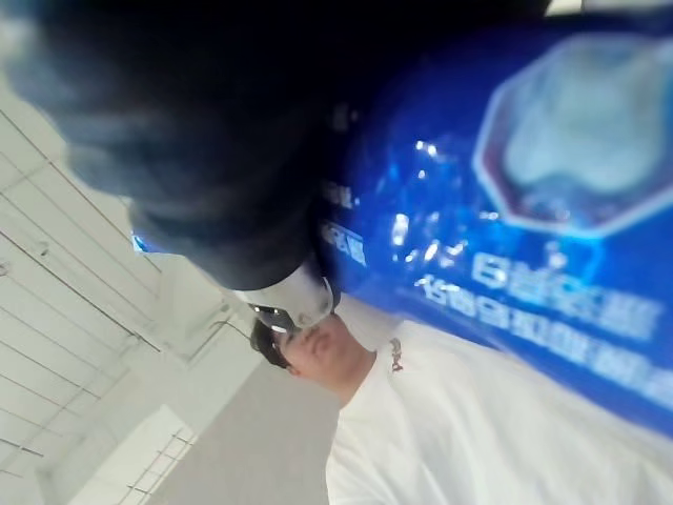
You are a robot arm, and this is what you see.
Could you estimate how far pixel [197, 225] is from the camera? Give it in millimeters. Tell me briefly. I'd estimate 67 millimeters.
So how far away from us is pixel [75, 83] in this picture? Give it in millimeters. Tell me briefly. Looks like 48 millimeters.
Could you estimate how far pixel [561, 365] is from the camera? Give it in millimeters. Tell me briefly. I'd estimate 56 millimeters.
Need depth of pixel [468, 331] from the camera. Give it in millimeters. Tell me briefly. It's roughly 67 millimeters from the lens.
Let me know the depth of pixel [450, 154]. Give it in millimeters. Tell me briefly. 54 millimeters from the camera.
